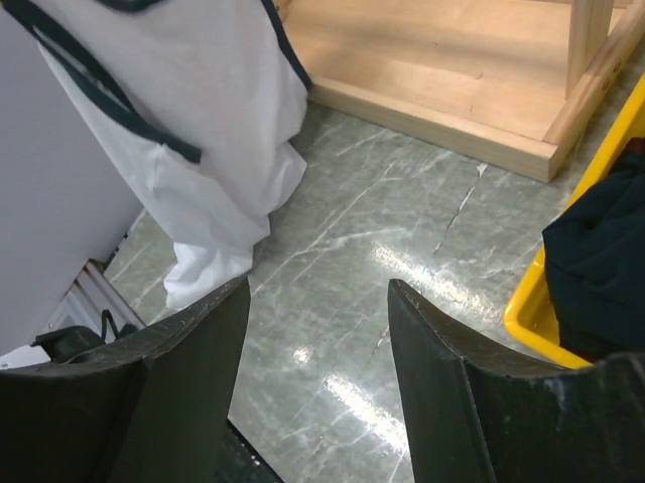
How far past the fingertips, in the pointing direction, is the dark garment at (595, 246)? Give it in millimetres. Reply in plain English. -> The gripper's remaining advance to be level with the dark garment at (595, 246) is 106 mm.
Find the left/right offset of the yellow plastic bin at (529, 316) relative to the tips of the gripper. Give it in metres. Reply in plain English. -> For the fingers to line up with the yellow plastic bin at (529, 316), the hand should shift 0.179 m right.
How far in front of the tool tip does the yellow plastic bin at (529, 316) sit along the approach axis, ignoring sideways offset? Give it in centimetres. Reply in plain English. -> Along the gripper's pointing direction, the yellow plastic bin at (529, 316) lies ahead of the fingertips by 8.9 cm.
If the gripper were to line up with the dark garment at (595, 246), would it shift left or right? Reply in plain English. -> Aligning the TCP with the dark garment at (595, 246) requires a shift to the right.
